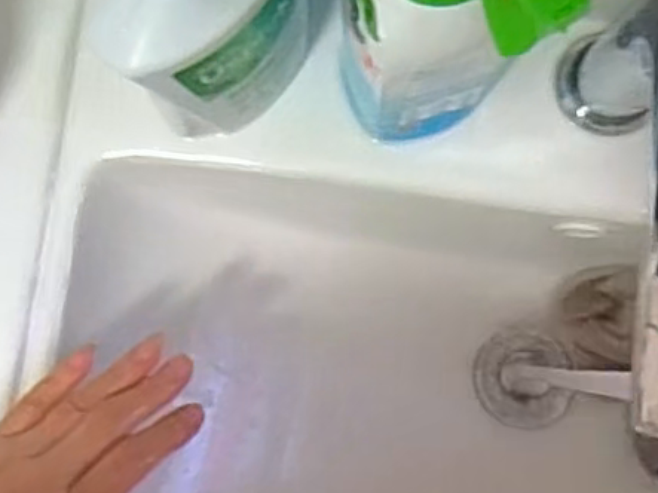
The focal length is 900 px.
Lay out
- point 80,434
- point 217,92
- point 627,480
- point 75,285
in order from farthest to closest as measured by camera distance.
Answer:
point 627,480, point 75,285, point 80,434, point 217,92

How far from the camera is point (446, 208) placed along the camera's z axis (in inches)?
22.71

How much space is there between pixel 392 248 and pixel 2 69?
0.856 ft

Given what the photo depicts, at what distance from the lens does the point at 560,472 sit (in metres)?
0.561

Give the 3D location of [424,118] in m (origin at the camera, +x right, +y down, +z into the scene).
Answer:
(0.045, -0.061, 0.422)

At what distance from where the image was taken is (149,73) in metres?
0.326

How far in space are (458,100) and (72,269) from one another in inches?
8.42

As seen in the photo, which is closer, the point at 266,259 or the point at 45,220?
the point at 45,220

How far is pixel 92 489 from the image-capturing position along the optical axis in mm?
412

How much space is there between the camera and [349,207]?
22.36 inches

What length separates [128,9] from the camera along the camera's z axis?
31.2 cm

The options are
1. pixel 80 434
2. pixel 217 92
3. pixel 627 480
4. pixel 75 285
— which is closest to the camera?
pixel 217 92

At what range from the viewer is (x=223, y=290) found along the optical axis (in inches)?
21.37

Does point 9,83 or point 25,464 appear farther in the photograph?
point 9,83

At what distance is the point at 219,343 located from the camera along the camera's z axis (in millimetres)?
540

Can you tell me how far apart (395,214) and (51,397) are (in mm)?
245

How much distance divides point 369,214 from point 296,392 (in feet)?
0.392

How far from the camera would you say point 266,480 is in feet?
1.776

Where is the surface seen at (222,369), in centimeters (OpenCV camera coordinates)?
(-6.4, 7.3, 54.0)

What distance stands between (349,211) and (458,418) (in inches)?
5.69

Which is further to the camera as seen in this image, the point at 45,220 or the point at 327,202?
the point at 327,202

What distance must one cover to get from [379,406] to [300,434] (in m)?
0.053

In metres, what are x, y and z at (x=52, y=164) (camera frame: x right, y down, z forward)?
(-0.143, -0.042, 0.454)
